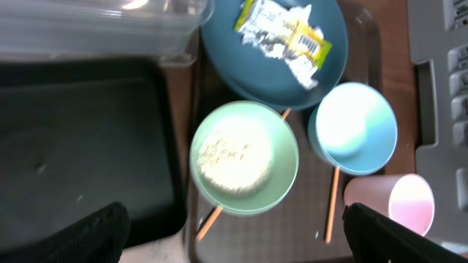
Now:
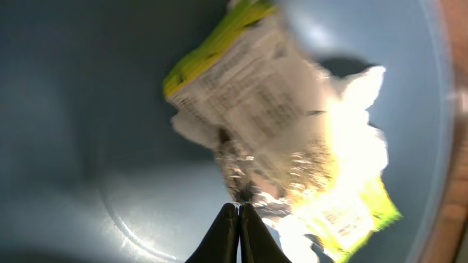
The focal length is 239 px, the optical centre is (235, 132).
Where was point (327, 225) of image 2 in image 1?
[296, 43]
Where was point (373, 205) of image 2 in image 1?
[313, 39]
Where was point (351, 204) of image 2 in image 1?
[302, 36]
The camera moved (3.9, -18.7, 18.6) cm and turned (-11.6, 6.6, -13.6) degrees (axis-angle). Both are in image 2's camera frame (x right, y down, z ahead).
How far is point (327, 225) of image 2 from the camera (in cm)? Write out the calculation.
Match in image 1: (296, 43)
Lens distortion: small
With the camera's turn undone = (296, 43) rotated by (11.6, -6.6, 13.6) degrees = (298, 2)
Disparity in y = 2 - 225 = -223 px
Pixels from centre = 2 - 132 = -130 px
Depth = (focal length * move down - pixels from centre * move ahead) / disparity = (239 * (-18.7) - (-130) * 18.6) / (-223) = (-4469.3 - (-2418)) / (-223) = -2051.3 / (-223) = 9.2 cm
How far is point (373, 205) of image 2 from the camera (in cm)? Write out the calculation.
Match in image 1: (313, 39)
Lens distortion: small
With the camera's turn undone = (313, 39) rotated by (11.6, -6.6, 13.6) degrees = (316, 3)
Disparity in y = 3 - 205 = -202 px
Pixels from centre = 3 - 132 = -129 px
Depth = (focal length * move down - pixels from centre * move ahead) / disparity = (239 * (-18.7) - (-129) * 18.6) / (-202) = (-4469.3 - (-2399.4)) / (-202) = -2069.9 / (-202) = 10.2 cm
